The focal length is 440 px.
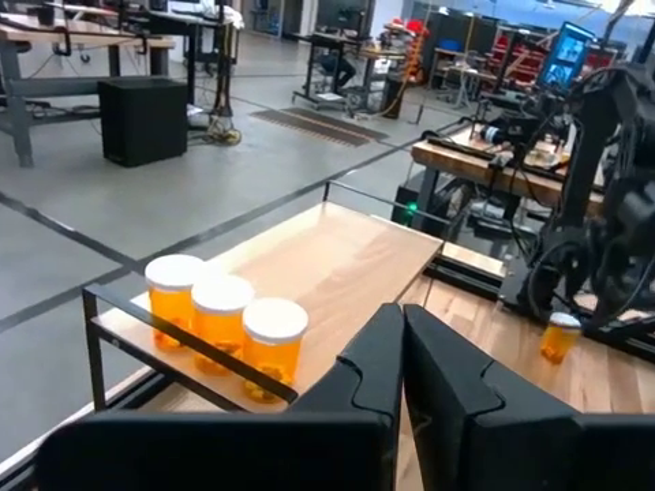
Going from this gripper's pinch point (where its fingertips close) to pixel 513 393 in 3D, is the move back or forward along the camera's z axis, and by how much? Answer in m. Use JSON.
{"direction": "back", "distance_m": 0.047}

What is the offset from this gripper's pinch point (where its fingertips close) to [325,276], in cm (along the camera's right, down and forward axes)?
(-2.1, 1.5, 39.6)

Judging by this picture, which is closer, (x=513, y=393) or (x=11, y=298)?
(x=513, y=393)

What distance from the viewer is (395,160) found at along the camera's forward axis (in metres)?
4.480

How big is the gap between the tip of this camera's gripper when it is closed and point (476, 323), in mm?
665

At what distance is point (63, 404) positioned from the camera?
147.6 centimetres

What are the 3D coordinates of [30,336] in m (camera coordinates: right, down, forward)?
(-1.091, 0.336, 1.724)

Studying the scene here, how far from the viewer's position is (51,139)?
3.552m

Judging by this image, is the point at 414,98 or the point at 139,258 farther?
the point at 414,98

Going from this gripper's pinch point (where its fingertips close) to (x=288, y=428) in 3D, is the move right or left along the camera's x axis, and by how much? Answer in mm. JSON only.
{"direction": "left", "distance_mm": 23}

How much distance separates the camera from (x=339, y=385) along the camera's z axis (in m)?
0.065

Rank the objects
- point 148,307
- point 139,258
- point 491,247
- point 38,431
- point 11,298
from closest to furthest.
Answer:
point 148,307, point 38,431, point 11,298, point 139,258, point 491,247

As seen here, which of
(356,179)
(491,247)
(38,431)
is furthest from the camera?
(356,179)

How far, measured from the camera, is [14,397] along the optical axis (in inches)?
58.33

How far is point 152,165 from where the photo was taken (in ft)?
11.250

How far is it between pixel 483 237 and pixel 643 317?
204.3cm

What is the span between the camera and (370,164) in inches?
167.15

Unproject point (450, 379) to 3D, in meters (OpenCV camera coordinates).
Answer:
(0.019, 0.020, 0.066)

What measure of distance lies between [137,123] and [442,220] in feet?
7.418

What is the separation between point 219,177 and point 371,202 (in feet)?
3.865

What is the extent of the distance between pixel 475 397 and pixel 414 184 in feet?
7.607

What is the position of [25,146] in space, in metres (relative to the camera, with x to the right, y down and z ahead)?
(-1.945, -0.640, 3.032)

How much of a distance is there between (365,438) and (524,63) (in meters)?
3.410

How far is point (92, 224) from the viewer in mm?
2533

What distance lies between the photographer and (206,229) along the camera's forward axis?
2698mm

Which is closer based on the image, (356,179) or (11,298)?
(11,298)

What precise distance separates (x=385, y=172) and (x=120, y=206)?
7.498ft
